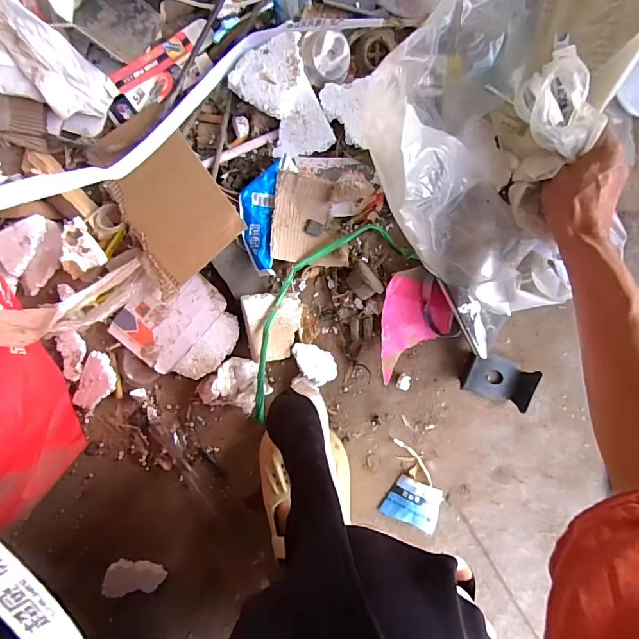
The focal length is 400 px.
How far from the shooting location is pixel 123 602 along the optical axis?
49.1 centimetres

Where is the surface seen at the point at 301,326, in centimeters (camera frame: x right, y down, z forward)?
(-2.1, 0.9, 46.7)

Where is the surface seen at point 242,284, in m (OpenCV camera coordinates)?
(-0.081, -0.037, 0.430)

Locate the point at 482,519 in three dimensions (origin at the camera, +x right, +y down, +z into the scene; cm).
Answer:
(21.2, 26.1, 52.8)

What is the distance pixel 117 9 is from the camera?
393mm

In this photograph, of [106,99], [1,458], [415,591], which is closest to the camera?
[415,591]

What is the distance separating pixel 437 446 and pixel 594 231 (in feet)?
0.975

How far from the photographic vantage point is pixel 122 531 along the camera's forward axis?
0.483 m

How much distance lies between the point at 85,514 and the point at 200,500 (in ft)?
0.434

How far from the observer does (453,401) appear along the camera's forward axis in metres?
0.502

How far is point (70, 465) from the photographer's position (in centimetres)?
46.1

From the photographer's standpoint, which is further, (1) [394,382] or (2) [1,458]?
(1) [394,382]

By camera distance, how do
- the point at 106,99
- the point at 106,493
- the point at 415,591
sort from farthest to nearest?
the point at 106,493, the point at 106,99, the point at 415,591

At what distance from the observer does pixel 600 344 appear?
330mm

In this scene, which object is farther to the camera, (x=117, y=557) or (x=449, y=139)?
(x=117, y=557)

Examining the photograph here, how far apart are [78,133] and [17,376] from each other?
0.250 meters

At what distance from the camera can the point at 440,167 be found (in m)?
0.384

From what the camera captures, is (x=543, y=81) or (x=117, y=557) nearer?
(x=543, y=81)

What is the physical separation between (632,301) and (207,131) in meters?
0.421

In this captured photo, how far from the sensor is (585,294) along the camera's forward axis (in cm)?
35.0

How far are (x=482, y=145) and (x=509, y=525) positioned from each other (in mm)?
475

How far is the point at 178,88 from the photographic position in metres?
0.405

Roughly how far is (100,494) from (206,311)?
256mm
